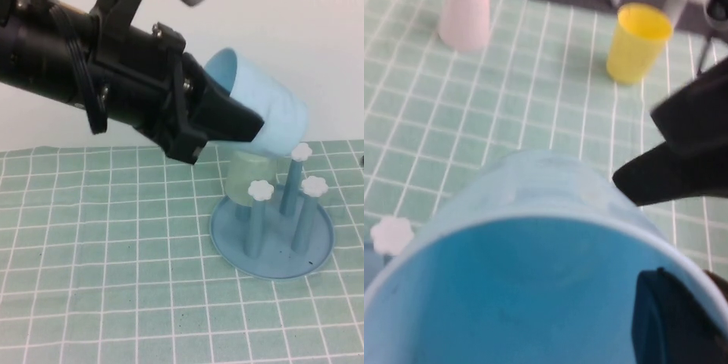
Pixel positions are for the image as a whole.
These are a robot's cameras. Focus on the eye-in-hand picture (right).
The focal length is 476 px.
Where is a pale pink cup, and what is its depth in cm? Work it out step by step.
Pixel: (466, 19)
Edges: (438, 22), (489, 22)
Span in pixels = 489 - 438 = 51 px
Physical span ≈ 7.4 cm
Depth = focal length · physical span / span in pixels = 476 · 7.4 / 51 = 69.1 cm
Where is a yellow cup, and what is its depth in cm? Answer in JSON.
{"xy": [637, 41], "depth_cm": 65.7}
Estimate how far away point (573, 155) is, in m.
0.611
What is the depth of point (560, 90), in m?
0.685
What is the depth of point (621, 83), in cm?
71.8
